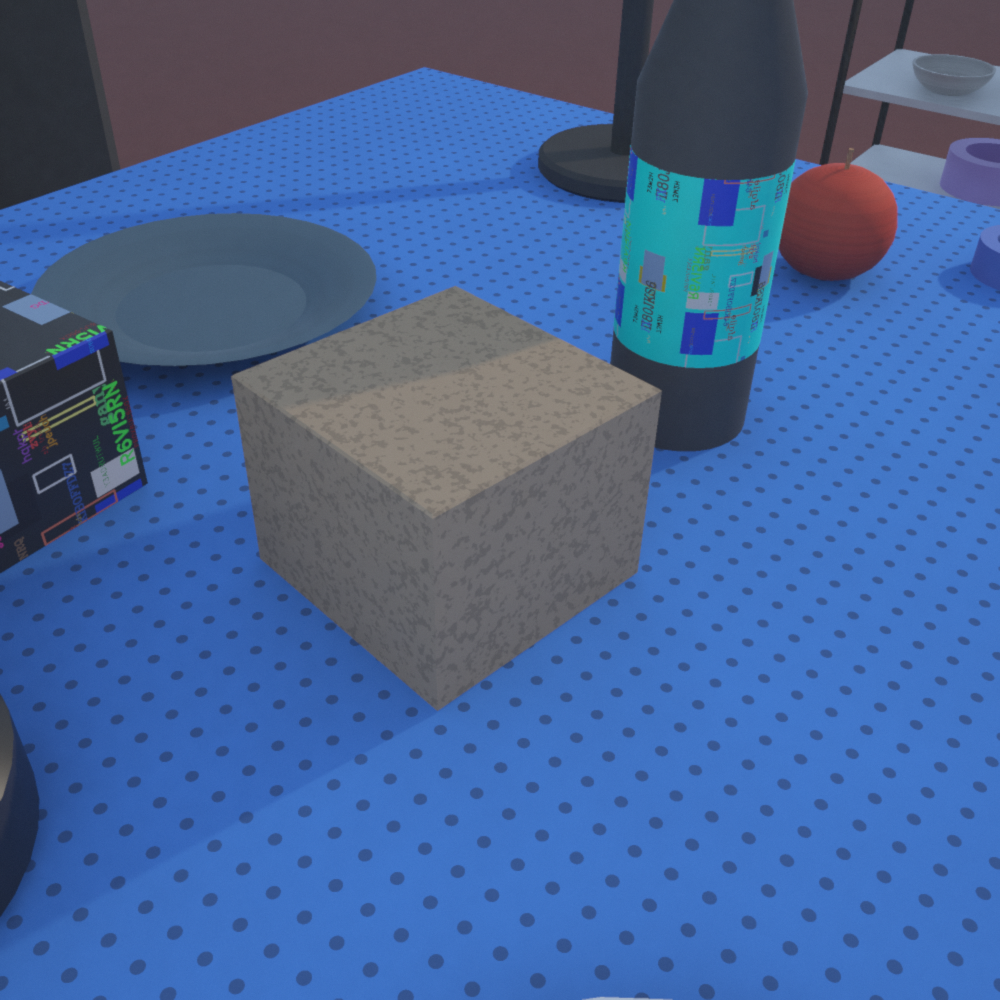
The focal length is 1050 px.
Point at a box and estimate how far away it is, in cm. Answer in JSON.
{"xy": [447, 483], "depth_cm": 28.6}
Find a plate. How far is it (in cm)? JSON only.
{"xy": [212, 286], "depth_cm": 53.6}
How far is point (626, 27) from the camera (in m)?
0.625
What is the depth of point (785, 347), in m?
0.506
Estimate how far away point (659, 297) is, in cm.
39.8
